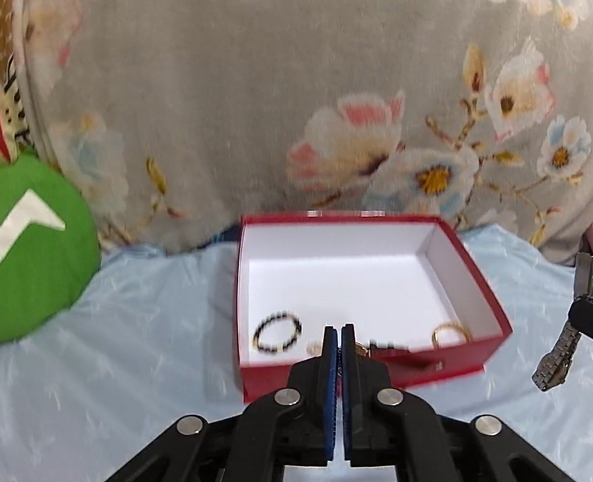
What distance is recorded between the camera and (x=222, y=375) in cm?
36.5

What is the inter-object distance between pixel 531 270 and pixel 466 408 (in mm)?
383

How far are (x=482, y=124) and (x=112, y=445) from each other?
27.60 inches

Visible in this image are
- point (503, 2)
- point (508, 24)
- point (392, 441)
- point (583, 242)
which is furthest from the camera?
point (583, 242)

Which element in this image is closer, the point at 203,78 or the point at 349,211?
the point at 203,78

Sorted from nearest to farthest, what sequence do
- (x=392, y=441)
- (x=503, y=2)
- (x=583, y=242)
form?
(x=392, y=441) < (x=503, y=2) < (x=583, y=242)

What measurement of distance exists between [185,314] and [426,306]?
1.197 feet

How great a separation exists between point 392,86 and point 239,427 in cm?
45.6

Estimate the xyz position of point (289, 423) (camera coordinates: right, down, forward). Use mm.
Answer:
(-3, 47, 72)

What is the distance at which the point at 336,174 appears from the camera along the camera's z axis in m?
0.508

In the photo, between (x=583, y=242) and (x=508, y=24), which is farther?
(x=583, y=242)

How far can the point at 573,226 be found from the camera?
0.534m

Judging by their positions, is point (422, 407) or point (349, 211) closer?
point (422, 407)

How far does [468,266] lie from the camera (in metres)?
0.418

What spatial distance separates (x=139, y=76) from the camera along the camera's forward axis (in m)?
0.370

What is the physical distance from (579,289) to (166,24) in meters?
0.512

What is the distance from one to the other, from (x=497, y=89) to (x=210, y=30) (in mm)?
448

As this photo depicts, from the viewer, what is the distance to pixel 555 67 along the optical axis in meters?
0.360

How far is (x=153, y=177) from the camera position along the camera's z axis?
1.571 feet

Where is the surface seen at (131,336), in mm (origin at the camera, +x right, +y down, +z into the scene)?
(-241, 132, 399)

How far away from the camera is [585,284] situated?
124 mm

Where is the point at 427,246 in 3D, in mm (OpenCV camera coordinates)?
(232, 9, 532)

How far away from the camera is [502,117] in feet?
1.424
